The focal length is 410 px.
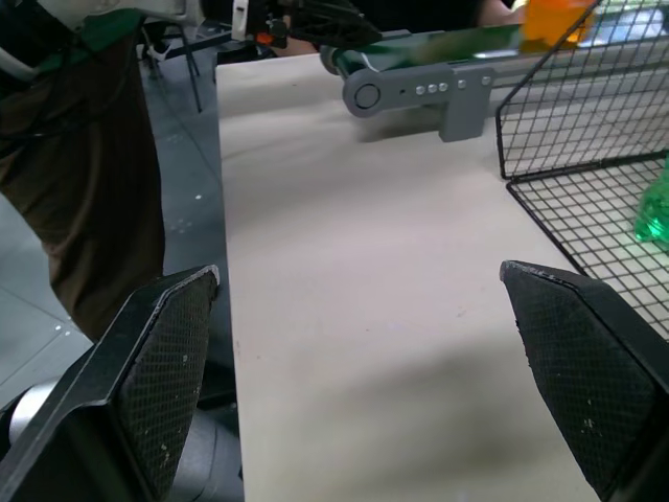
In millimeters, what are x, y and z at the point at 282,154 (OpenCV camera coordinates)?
(-44, -92, 397)

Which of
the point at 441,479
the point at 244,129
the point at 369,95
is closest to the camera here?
the point at 441,479

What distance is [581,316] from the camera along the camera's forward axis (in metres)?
0.072

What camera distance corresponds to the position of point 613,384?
2.54 inches

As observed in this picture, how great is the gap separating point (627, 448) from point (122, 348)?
0.079 m

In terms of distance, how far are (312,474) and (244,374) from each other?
0.066 meters

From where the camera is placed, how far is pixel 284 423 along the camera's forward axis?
205 mm

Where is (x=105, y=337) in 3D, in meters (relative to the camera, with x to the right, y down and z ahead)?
(-0.036, 0.014, 0.066)

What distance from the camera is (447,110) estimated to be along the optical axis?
1.211 feet

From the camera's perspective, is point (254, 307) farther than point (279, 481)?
Yes

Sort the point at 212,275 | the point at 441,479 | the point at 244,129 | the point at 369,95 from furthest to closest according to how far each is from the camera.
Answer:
the point at 244,129
the point at 369,95
the point at 441,479
the point at 212,275

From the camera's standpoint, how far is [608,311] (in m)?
0.069

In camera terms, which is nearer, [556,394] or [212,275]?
[556,394]

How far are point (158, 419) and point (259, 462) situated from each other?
143 mm

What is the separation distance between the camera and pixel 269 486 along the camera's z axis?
18.3 cm

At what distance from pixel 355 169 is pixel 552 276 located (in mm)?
298

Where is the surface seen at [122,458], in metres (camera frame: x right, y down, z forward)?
(-0.031, 0.031, 0.061)

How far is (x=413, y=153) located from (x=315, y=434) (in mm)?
271

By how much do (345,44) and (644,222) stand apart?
10.25 inches

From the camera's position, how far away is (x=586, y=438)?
71 mm

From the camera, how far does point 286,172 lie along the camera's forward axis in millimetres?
374

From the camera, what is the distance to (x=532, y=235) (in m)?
0.293

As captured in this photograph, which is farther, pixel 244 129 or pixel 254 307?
pixel 244 129
